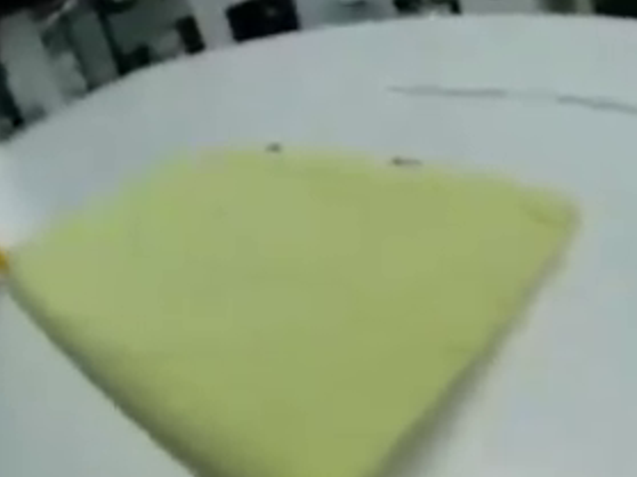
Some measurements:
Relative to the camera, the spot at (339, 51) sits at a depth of 82.7 cm.
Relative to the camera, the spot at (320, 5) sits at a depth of 276.8 cm.
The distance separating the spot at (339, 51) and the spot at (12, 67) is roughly 517.9 cm.
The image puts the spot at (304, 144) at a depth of 41.3 cm.
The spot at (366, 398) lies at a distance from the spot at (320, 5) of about 302.8 cm.
